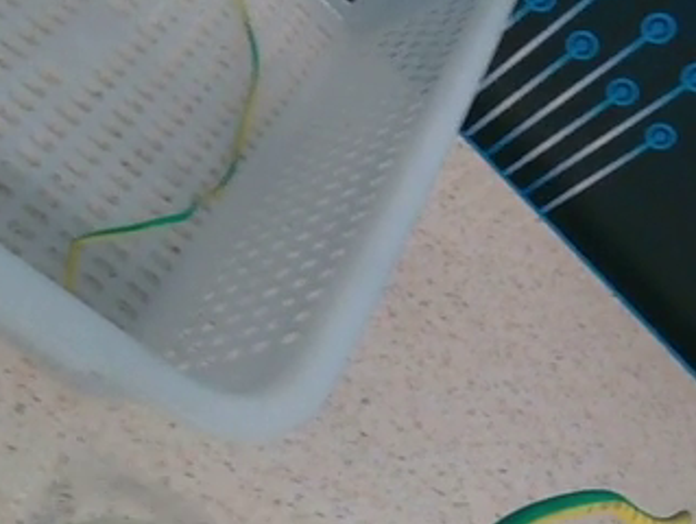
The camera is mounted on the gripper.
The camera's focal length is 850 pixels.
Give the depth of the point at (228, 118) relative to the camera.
41.6 cm
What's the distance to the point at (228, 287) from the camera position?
33.9 cm
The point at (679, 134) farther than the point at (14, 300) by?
28.9 cm
